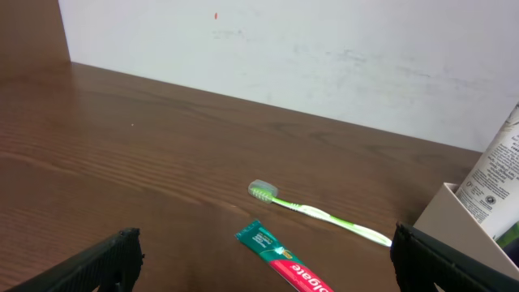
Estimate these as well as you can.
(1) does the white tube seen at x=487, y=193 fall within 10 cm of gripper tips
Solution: No.
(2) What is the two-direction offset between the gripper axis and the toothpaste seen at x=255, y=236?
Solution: 0.6 cm left; 14.5 cm down.
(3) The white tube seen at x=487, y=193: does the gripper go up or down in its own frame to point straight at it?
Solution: Down.
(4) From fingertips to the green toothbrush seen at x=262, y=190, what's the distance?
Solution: 26.0 cm.
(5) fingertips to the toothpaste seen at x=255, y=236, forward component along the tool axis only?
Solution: 14.6 cm.
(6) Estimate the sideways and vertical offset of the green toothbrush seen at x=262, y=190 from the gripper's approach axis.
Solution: 0.2 cm right; 13.6 cm down.
